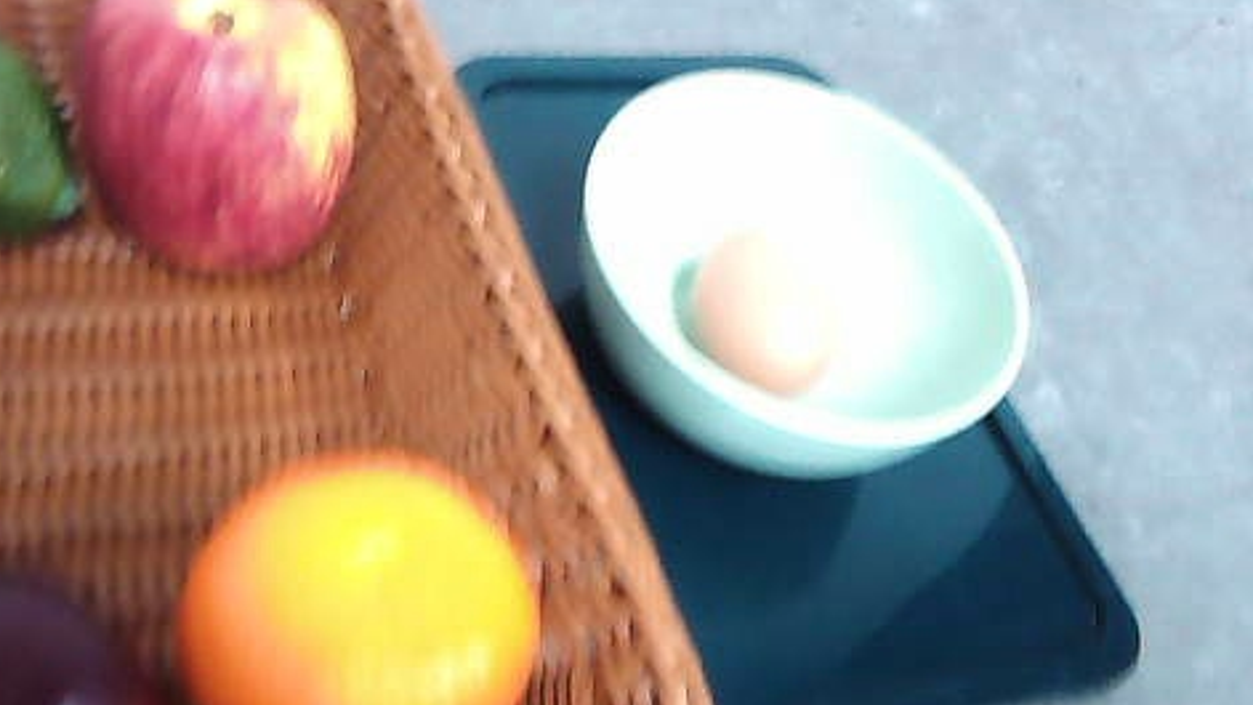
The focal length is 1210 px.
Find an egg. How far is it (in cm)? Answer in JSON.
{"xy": [762, 317], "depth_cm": 38.2}
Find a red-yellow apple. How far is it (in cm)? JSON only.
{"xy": [219, 99], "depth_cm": 29.4}
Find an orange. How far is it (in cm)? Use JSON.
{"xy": [360, 615], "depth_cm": 24.1}
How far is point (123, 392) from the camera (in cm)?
32.1
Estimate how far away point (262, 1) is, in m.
0.318
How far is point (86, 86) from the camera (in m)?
0.303
